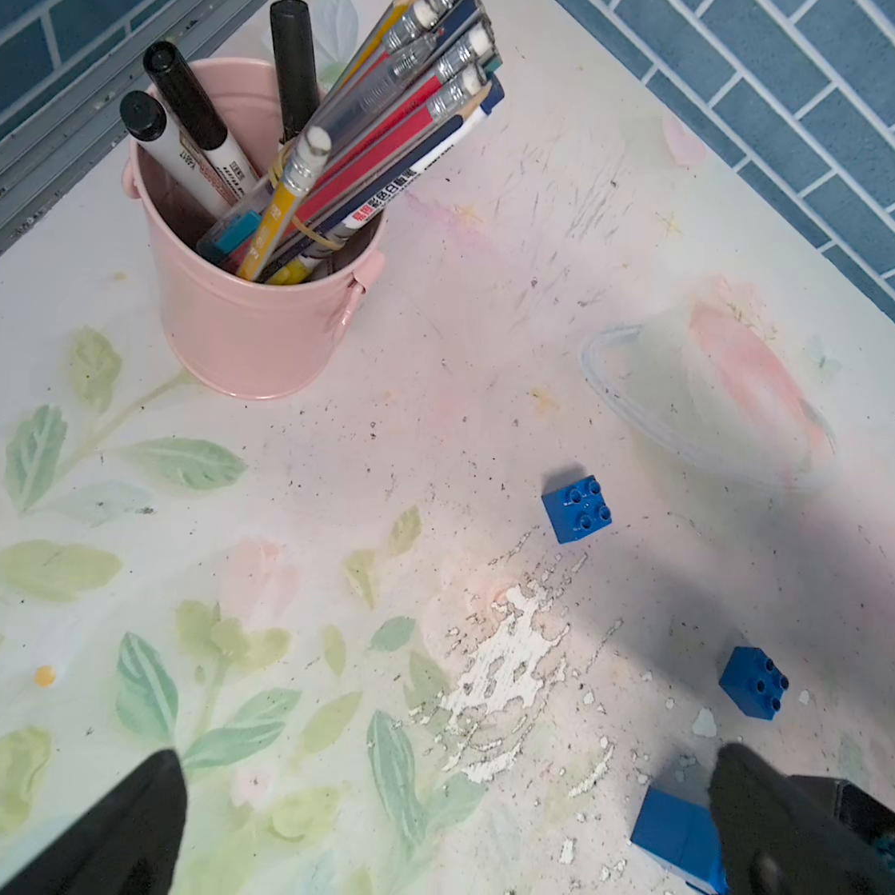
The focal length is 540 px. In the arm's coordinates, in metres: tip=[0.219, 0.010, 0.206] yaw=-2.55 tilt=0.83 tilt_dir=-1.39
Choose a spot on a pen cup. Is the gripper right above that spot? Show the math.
Pen cup: pixel (254, 337)
Where the gripper would land: (291, 661)
Gap right in the image ~ -0.034 m
Gap up in the image ~ 0.129 m
Image right, in the arm's axes = (cos(yaw), sin(yaw)) = (cos(-2.55), sin(-2.55)) = (-0.830, -0.558)
Image up, in the arm's axes = (-sin(yaw), cos(yaw)) = (0.558, -0.830)
Move = gap right * image right + gap up * image up = -0.034 * (-0.830, -0.558) + 0.129 * (0.558, -0.830) = (0.100, -0.088) m
Target = tip + move = (0.219, 0.010) + (0.100, -0.088) = (0.319, -0.078) m
Distance to move = sqrt(0.100**2 + (-0.088)**2) = 0.133 m
Lined up (within 0.02 m)? 0.133 >= 0.02, so no
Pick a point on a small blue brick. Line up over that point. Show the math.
Small blue brick: pixel (676, 837)
Where the gripper would land: (291, 661)
Gap right in the image ~ 0.215 m
Gap up in the image ~ -0.094 m
Image right, in the arm's axes = (cos(yaw), sin(yaw)) = (cos(-2.55), sin(-2.55)) = (-0.830, -0.558)
Image up, in the arm's axes = (-sin(yaw), cos(yaw)) = (0.558, -0.830)
Move = gap right * image right + gap up * image up = 0.215 * (-0.830, -0.558) + (-0.094) * (0.558, -0.830) = (-0.231, -0.042) m
Target = tip + move = (0.219, 0.010) + (-0.231, -0.042) = (-0.012, -0.032) m
Distance to move = sqrt((-0.231)**2 + (-0.042)**2) = 0.235 m
Lined up before the move (within 0.02 m)? 0.235 >= 0.02, so no
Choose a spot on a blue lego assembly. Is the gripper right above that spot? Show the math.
Blue lego assembly: pixel (756, 683)
Where the gripper would land: (291, 661)
Gap right in the image ~ 0.295 m
Gap up in the image ~ -0.022 m
Image right, in the arm's axes = (cos(yaw), sin(yaw)) = (cos(-2.55), sin(-2.55)) = (-0.830, -0.558)
Image up, in the arm's axes = (-sin(yaw), cos(yaw)) = (0.558, -0.830)
Move = gap right * image right + gap up * image up = 0.295 * (-0.830, -0.558) + (-0.022) * (0.558, -0.830) = (-0.257, -0.146) m
Target = tip + move = (0.219, 0.010) + (-0.257, -0.146) = (-0.038, -0.136) m
Distance to move = sqrt((-0.257)**2 + (-0.146)**2) = 0.296 m
Lined up (within 0.02 m)? 0.296 >= 0.02, so no
